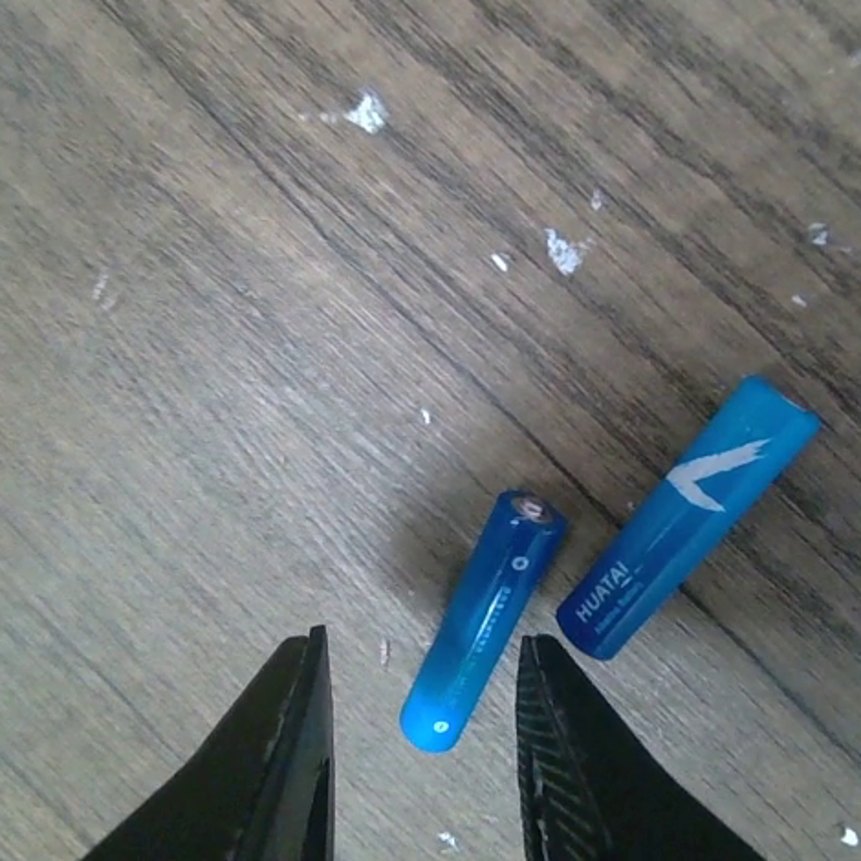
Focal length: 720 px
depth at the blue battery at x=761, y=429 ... 8.4 centimeters
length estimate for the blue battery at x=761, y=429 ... 4.2 centimeters
